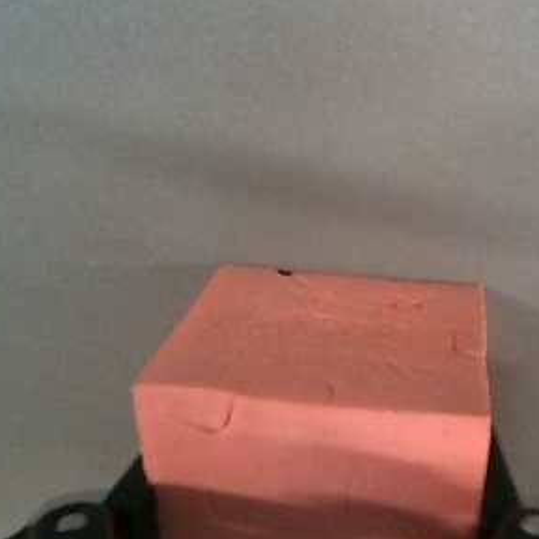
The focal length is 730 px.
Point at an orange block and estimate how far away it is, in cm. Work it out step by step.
Pixel: (316, 416)
Opposite edges: (144, 457), (485, 457)
Size in the image = 485 − 144 = 341 px
True size ≈ 5.9 cm
Depth = focal length × true size ÷ size in the image = 730 × 5.9 ÷ 341 = 12.6 cm
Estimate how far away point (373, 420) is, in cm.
11.9
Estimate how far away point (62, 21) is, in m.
0.16
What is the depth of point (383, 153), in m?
0.16
